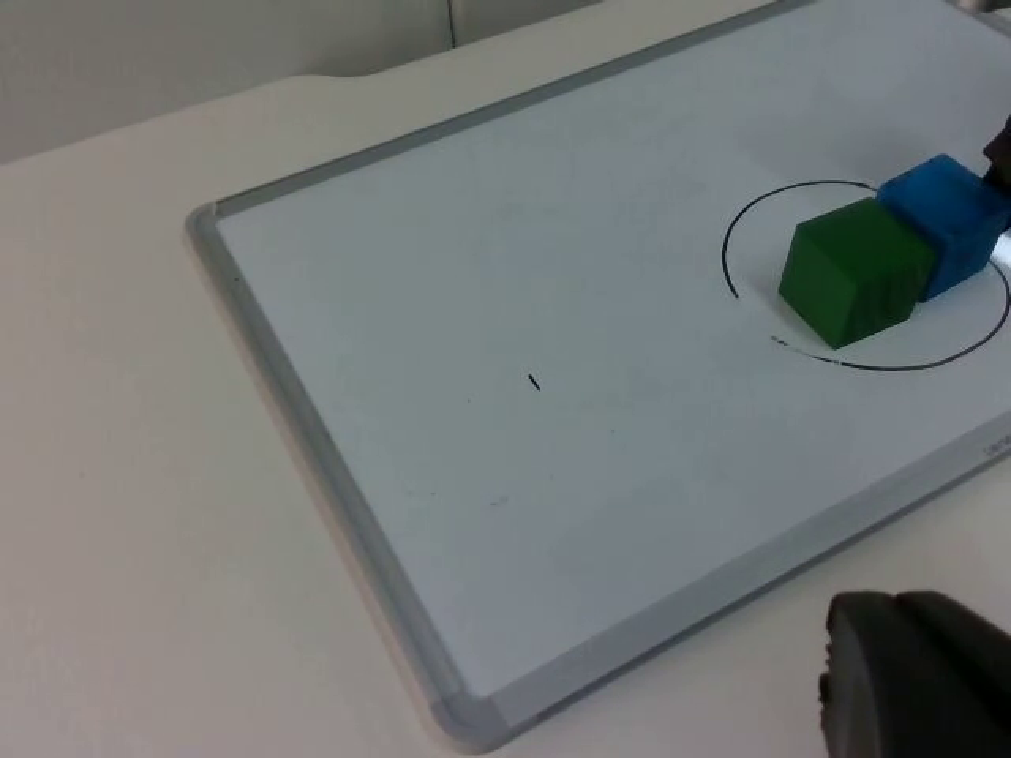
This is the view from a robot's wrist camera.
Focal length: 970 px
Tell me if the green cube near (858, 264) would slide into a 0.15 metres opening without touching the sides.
Yes.
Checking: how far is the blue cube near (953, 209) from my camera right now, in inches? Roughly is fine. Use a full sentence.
Relative to the camera, the blue cube near (953, 209) sits at a depth of 20 inches.
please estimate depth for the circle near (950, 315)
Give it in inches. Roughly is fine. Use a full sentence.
The distance between the lens and the circle near (950, 315) is 21 inches.
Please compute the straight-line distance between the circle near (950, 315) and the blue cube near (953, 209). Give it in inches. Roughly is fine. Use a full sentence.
A straight line from the circle near (950, 315) to the blue cube near (953, 209) would be 2 inches long.
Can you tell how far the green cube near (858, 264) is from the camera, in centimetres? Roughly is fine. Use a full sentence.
The range from the camera to the green cube near (858, 264) is 48 centimetres.
